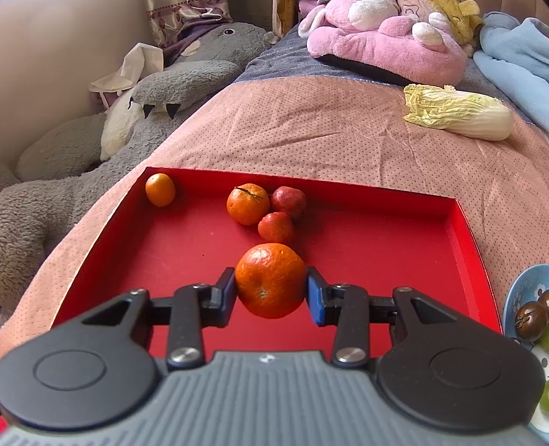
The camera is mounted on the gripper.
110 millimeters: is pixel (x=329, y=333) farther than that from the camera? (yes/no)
Yes

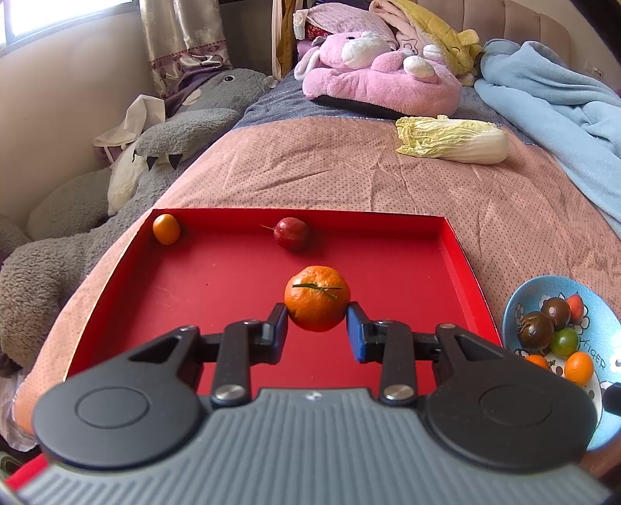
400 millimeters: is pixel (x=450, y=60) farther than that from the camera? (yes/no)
Yes

